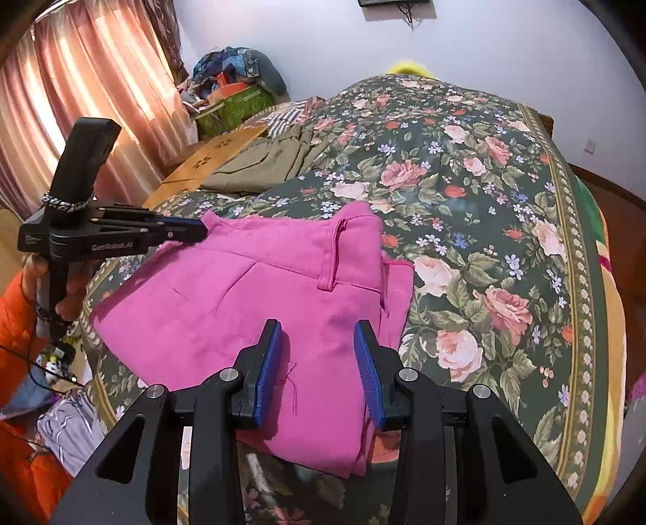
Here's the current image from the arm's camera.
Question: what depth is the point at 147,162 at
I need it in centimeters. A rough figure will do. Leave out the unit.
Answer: 129

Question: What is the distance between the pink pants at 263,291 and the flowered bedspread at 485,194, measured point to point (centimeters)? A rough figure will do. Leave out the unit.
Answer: 28

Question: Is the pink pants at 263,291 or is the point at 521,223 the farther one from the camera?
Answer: point at 521,223

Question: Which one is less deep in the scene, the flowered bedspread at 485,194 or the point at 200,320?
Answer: point at 200,320

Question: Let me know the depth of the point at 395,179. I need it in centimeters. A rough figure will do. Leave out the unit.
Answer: 30

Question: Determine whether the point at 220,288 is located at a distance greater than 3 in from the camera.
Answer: yes

